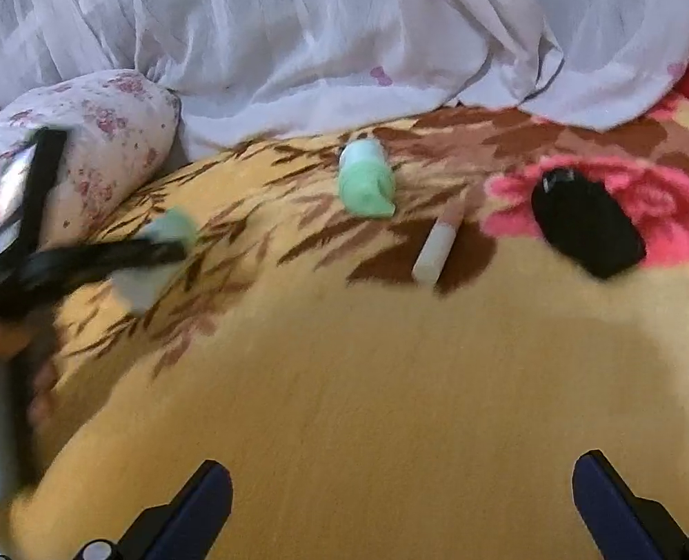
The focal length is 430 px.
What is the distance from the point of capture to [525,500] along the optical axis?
11.3 centimetres

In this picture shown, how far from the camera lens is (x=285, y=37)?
565 millimetres

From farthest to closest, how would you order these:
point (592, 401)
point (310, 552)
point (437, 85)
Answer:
point (437, 85), point (592, 401), point (310, 552)

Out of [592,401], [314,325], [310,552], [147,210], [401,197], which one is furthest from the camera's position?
[147,210]

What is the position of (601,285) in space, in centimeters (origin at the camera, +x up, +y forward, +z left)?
(0.1, 21.7, -15.0)

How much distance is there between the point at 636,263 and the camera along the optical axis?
207 mm

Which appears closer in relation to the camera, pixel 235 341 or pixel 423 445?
pixel 423 445

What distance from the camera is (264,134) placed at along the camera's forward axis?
65.4 cm

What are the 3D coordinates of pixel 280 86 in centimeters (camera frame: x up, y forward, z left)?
(31.0, 62.4, 10.9)

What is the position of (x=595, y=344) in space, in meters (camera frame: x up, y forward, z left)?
(-0.028, 0.175, -0.119)

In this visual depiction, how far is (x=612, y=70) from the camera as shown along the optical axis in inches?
14.69

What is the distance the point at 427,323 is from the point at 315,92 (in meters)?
0.495

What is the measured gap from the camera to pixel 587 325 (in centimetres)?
19.1

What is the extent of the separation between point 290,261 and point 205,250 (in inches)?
4.34

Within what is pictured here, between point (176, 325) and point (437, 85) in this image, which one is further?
point (437, 85)

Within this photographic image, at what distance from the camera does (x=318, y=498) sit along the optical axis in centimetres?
13.9

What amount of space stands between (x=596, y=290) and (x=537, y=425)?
0.116 m

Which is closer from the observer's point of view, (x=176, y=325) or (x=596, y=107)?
(x=176, y=325)

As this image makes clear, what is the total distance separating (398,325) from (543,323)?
0.081 metres

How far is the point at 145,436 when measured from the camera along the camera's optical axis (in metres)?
0.193

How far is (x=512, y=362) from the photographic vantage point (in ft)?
0.593

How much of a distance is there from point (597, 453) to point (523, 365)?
0.091 meters

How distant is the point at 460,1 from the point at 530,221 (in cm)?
34.5
